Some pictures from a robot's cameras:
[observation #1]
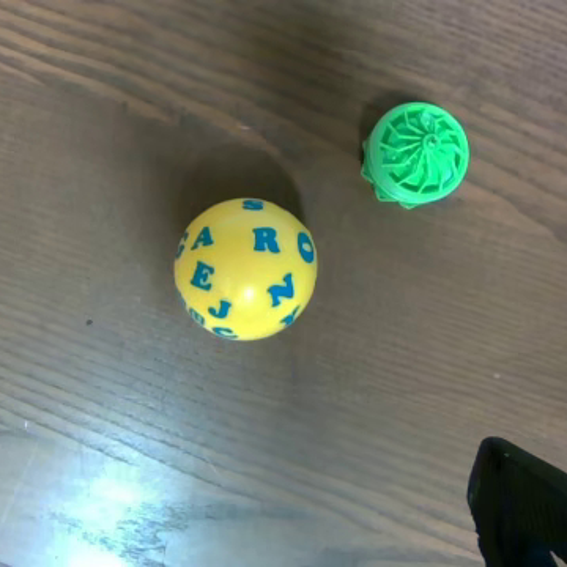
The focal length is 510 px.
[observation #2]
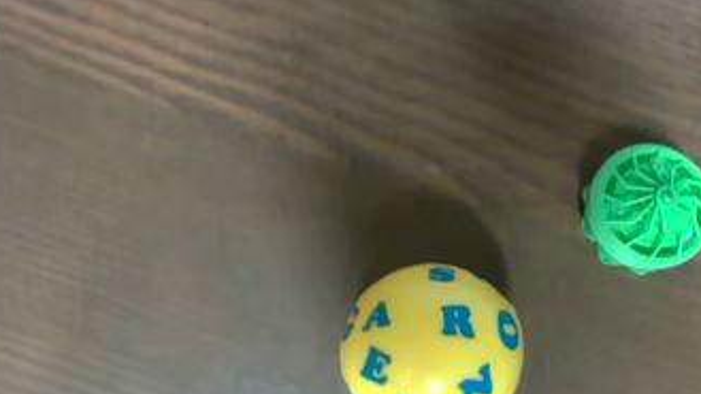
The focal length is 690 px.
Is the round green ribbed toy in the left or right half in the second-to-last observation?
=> right
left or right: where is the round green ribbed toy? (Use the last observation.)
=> right
